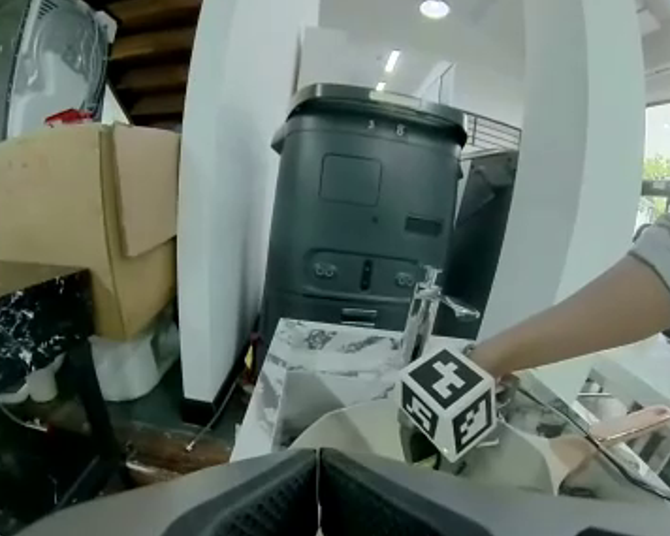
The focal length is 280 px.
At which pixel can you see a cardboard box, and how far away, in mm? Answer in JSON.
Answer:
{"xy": [72, 228], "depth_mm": 462}

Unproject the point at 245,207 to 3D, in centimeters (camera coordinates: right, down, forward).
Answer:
(-31.7, -22.1, 99.3)

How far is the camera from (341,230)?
2.626 ft

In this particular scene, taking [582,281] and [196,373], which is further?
[196,373]

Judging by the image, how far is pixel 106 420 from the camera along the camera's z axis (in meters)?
0.530

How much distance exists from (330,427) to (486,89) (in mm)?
5950

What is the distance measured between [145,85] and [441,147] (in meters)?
2.327

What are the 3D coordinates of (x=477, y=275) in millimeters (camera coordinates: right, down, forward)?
(556, 19, 1061)

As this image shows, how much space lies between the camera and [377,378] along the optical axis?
417 millimetres

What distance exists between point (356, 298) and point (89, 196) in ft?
2.311

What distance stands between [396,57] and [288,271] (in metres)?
5.312

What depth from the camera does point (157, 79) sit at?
1827 millimetres

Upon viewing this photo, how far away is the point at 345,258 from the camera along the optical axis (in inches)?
32.05

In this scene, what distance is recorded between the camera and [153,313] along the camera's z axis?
2.185 ft

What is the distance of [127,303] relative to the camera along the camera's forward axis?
1.825ft

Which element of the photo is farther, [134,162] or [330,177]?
[330,177]

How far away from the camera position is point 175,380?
0.994 meters

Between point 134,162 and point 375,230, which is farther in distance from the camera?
point 375,230
